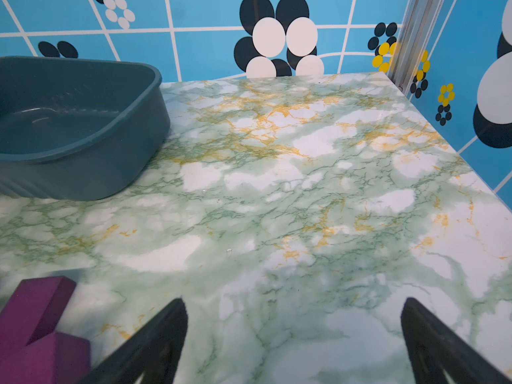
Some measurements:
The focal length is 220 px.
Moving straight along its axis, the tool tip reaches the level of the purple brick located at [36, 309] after 0.032 meters.
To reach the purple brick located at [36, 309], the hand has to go left.
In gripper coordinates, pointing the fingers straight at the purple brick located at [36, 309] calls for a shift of 0.165 meters to the left and 0.045 meters down.
